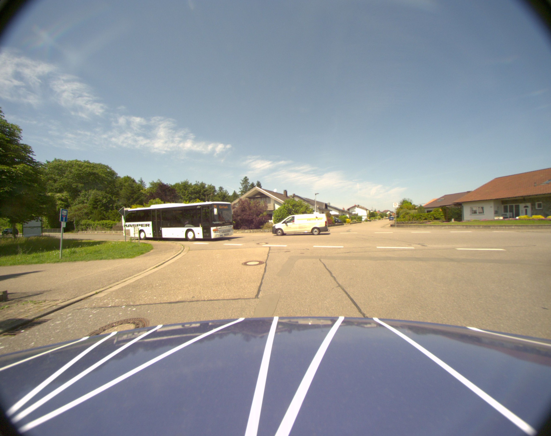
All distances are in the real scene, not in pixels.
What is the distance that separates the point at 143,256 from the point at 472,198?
4512cm

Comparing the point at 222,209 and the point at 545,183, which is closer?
the point at 222,209

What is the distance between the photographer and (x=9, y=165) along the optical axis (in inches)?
463

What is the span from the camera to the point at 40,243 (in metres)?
13.9

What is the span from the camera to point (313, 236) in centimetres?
1622

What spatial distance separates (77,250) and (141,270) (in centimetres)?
1005

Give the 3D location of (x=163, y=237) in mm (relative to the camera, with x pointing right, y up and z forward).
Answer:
(-9862, -1493, 16859)

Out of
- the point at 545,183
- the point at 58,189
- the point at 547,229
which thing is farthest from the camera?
the point at 58,189

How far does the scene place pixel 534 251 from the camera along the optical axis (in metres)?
7.75

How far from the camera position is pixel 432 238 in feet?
40.2

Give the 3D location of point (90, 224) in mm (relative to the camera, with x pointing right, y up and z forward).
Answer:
(-37000, -888, 38567)

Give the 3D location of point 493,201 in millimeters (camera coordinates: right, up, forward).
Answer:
(32414, 2800, 28934)

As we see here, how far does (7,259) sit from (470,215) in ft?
171

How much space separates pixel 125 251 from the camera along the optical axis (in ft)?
37.4

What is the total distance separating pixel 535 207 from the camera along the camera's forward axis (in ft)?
82.9

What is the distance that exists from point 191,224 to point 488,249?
1793 cm

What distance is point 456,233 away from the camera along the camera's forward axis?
1613 centimetres

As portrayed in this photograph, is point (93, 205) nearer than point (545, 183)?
No

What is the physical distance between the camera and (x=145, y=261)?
8.65m

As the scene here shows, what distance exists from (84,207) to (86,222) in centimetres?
500

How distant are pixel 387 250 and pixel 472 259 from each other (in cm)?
280

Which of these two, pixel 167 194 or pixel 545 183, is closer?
pixel 545 183

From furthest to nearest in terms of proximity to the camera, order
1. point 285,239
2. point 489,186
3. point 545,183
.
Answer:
point 489,186, point 545,183, point 285,239
